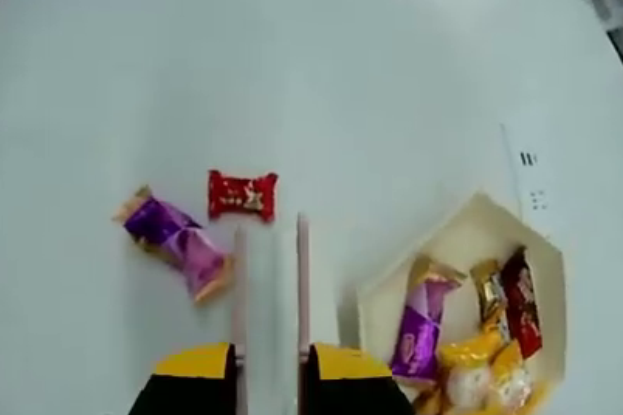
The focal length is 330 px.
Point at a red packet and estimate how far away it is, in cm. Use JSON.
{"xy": [231, 195], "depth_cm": 20.0}
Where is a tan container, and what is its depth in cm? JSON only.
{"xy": [482, 231], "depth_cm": 20.6}
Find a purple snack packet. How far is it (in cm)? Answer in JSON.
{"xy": [431, 281], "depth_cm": 18.8}
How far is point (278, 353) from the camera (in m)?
0.186
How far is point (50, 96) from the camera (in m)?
0.218
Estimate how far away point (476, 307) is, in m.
0.199
